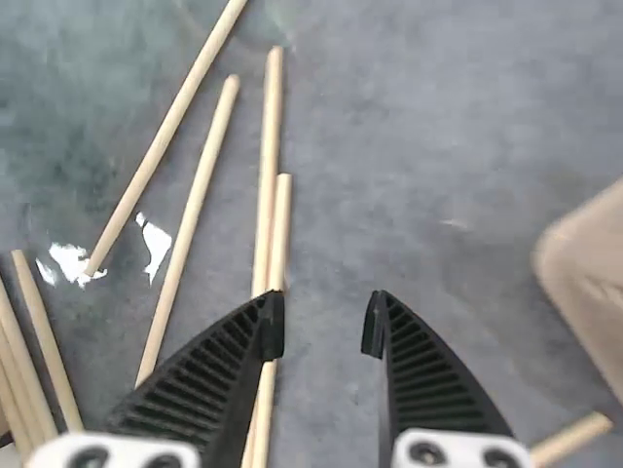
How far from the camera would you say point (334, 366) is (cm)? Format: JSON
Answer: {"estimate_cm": 19}
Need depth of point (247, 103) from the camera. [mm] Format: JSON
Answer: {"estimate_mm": 182}
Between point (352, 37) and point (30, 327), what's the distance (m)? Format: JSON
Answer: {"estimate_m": 0.18}
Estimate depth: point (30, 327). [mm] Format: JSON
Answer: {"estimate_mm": 191}
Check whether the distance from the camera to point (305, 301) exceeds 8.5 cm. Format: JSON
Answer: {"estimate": true}
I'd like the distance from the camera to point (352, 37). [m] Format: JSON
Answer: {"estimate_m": 0.18}
